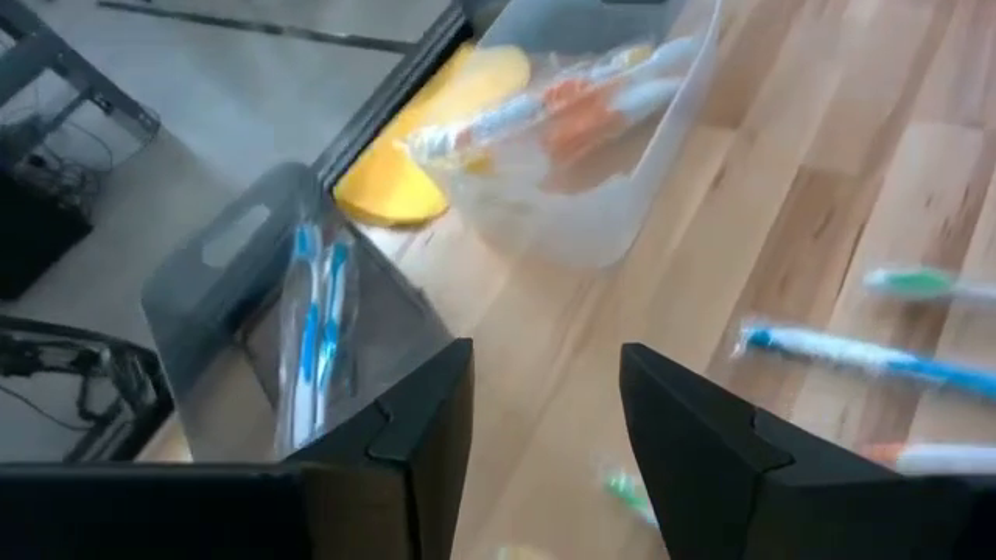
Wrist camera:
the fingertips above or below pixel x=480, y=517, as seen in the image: above
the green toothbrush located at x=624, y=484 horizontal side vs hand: right
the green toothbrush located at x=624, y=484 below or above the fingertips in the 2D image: below
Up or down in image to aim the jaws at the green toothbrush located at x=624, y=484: down
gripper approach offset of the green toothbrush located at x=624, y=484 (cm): 10.3
